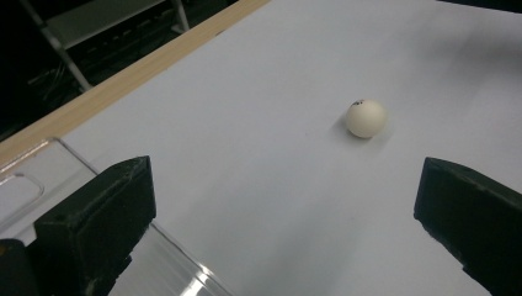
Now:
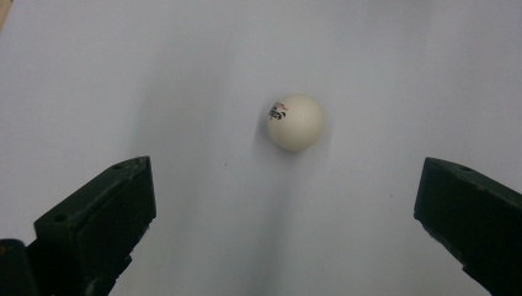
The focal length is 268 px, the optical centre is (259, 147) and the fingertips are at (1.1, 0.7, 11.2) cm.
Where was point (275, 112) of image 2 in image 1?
[355, 103]
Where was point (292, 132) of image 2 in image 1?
[362, 115]
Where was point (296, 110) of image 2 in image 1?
[368, 104]
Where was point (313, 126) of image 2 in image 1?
[378, 119]
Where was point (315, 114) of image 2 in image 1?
[381, 112]
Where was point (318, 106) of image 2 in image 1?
[384, 112]
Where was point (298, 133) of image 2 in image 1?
[366, 117]
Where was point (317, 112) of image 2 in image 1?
[382, 111]
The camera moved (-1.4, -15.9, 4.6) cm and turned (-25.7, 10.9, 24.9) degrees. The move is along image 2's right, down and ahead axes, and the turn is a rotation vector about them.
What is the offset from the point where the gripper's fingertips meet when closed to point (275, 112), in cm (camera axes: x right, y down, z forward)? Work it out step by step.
Same point in image 1: (355, 103)
Lens distortion: small
Corrected for the turn = (355, 103) rotated by (25.7, -10.9, -24.9) degrees = (255, -67)
Shift in y = -67 - 112 = -179 px
Pixels from centre = -67 - 147 = -214 px
Depth = (focal length · move down - pixels from centre · move ahead) / shift = (268 · (-15.9) - (-214) · 4.6) / (-179) = (-4261.2 - (-984.4)) / (-179) = -3276.8 / (-179) = 18.3 cm
Right of the camera = (x - centre x) · depth / focal length = (275 - 259) · 18.3 / 268 = 1.1 cm
Down from the camera = (y - centre y) · depth / focal length = (112 - 147) · 18.3 / 268 = -2.4 cm
Offset = (right, down, depth) - fingertips = (1.1, -2.4, 18.3) - (1.1, 0.7, 11.2) = (0.0, -3.1, 7.1) cm
Would the fingertips close on that exact spot? no
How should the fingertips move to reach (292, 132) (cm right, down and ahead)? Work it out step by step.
Same point in image 1: (362, 115)
Lens distortion: small
Corrected for the turn = (362, 115) rotated by (25.7, -10.9, -24.9) degrees = (268, -54)
Shift in y = -54 - 132 = -186 px
Pixels from centre = -54 - 147 = -201 px
Depth = (focal length · move down - pixels from centre · move ahead) / shift = (268 · (-15.9) - (-201) · 4.6) / (-186) = (-4261.2 - (-924.6)) / (-186) = -3336.6 / (-186) = 17.9 cm
Right of the camera = (x - centre x) · depth / focal length = (292 - 259) · 17.9 / 268 = 2.2 cm
Down from the camera = (y - centre y) · depth / focal length = (132 - 147) · 17.9 / 268 = -1.0 cm
Offset = (right, down, depth) - fingertips = (2.2, -1.0, 17.9) - (1.1, 0.7, 11.2) = (1.1, -1.7, 6.7) cm
Would the fingertips close on that exact spot? no
